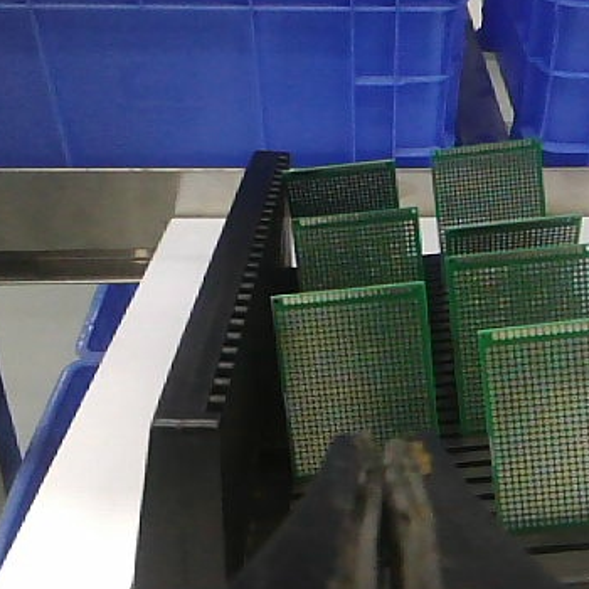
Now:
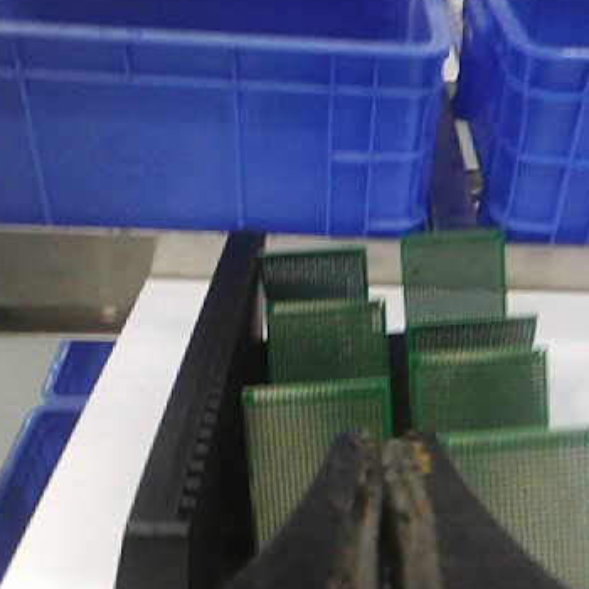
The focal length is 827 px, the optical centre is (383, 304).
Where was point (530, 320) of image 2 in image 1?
[573, 220]
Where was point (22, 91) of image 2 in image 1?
[34, 25]
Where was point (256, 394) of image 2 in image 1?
[286, 298]
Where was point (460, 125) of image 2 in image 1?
[487, 55]
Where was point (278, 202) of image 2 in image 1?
[302, 133]
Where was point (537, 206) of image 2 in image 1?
[573, 126]
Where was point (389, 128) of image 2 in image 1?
[414, 48]
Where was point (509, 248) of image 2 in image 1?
[543, 172]
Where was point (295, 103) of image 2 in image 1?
[315, 24]
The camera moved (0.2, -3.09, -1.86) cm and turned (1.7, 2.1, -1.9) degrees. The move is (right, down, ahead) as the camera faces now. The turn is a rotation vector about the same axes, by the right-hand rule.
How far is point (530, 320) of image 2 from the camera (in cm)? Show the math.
Same point in image 1: (573, 220)
Lens distortion: small
With the camera's turn undone = (573, 220) rotated by (-1.7, -2.1, 1.9) degrees = (543, 251)
Disparity in y = 251 - 320 = -69 px
Pixels from centre = 251 - 304 = -53 px
Depth = (focal length · move down - pixels from centre · move ahead) / disparity = (827 · (-3.09) - (-53) · (-1.86)) / (-69) = (-2555.43 - 98.58) / (-69) = -2654.01 / (-69) = 38.5 cm
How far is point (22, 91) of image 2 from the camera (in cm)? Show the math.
Same point in image 1: (34, 25)
Lens distortion: small
With the camera's turn undone = (34, 25) rotated by (-1.7, -2.1, 1.9) degrees = (11, 36)
Disparity in y = 36 - 91 = -55 px
Pixels from centre = 36 - 304 = -268 px
Depth = (focal length · move down - pixels from centre · move ahead) / disparity = (827 · (-3.09) - (-268) · (-1.86)) / (-55) = (-2555.43 - 498.48) / (-55) = -3053.91 / (-55) = 55.5 cm
